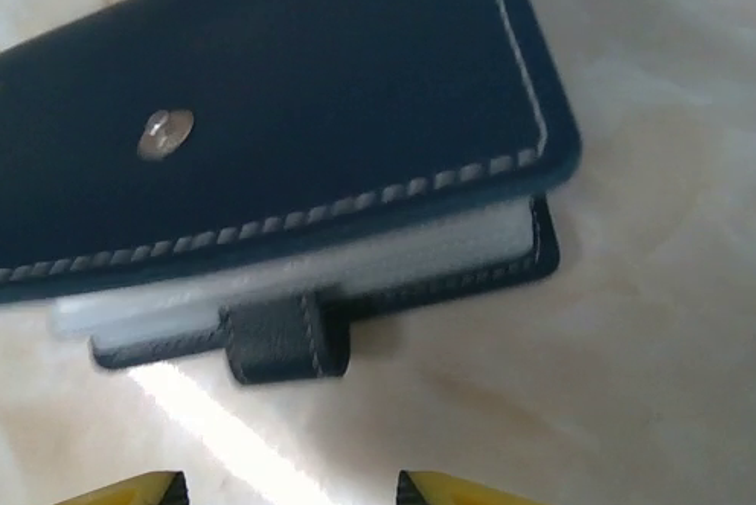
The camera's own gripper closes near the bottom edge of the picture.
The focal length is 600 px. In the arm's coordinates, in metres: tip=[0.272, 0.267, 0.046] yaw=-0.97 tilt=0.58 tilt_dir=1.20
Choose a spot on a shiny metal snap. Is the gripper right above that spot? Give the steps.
Shiny metal snap: at (169, 127)
Going straight down, the gripper lands at: (349, 446)
Gap right in the picture ≈ -0.015 m
Gap up in the picture ≈ 0.058 m
Picture right, in the arm's axes = (cos(yaw), sin(yaw)) = (cos(-0.97), sin(-0.97)) = (0.565, -0.825)
Picture up, in the arm's axes = (-sin(yaw), cos(yaw)) = (0.825, 0.565)
Move = gap right × picture right + gap up × picture up = -0.015 × (0.565, -0.825) + 0.058 × (0.825, 0.565) = (0.039, 0.045) m
Goal = tip + move = (0.272, 0.267) + (0.039, 0.045) = (0.311, 0.312) m
Distance to move = √(0.039² + 0.045²) = 0.060 m
Lined up (within 0.02 m)? 0.060 ≥ 0.02, so no
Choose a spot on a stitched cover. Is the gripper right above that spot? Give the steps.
Stitched cover: at (358, 63)
Going straight down, the gripper lands at: (349, 446)
Gap right in the picture ≈ 0.013 m
Gap up in the picture ≈ 0.064 m
Picture right, in the arm's axes = (cos(yaw), sin(yaw)) = (cos(-0.97), sin(-0.97)) = (0.565, -0.825)
Picture up, in the arm's axes = (-sin(yaw), cos(yaw)) = (0.825, 0.565)
Move = gap right × picture right + gap up × picture up = 0.013 × (0.565, -0.825) + 0.064 × (0.825, 0.565) = (0.060, 0.025) m
Goal = tip + move = (0.272, 0.267) + (0.060, 0.025) = (0.332, 0.292) m
Distance to move = √(0.060² + 0.025²) = 0.065 m
Lined up (within 0.02 m)? 0.065 ≥ 0.02, so no
